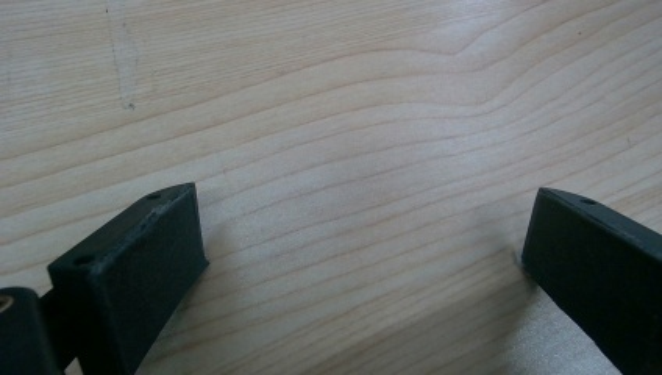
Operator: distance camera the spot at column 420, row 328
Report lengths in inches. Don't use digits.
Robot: Four inches
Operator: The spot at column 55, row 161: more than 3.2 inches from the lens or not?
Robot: Yep
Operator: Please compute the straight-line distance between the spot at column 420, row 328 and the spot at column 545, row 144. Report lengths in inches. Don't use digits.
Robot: Three inches
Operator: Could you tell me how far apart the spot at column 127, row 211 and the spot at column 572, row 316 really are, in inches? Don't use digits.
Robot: Four inches
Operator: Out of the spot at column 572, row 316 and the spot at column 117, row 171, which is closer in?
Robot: The spot at column 572, row 316
